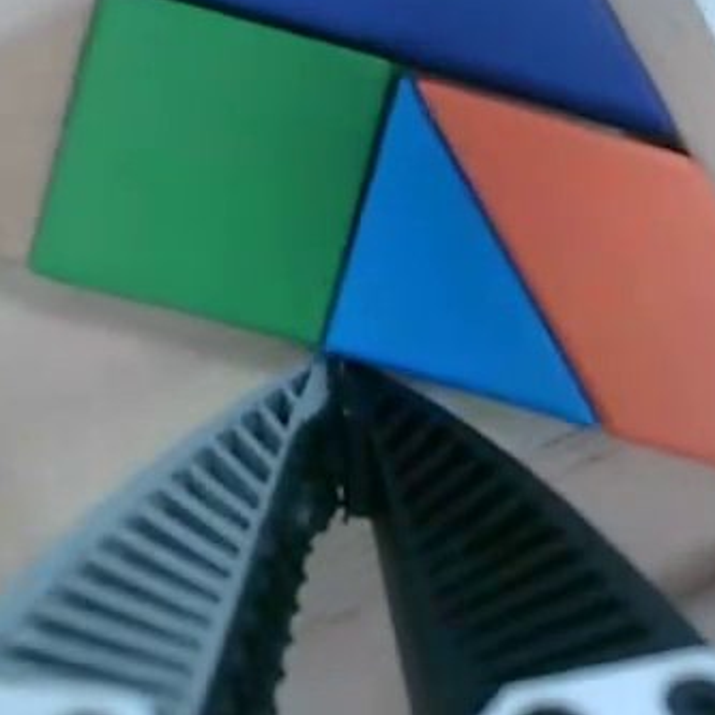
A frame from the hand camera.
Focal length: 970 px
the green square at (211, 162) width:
3.8 centimeters.
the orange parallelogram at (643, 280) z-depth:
12.1 centimeters.
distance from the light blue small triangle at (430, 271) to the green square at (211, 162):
3.0 centimeters.
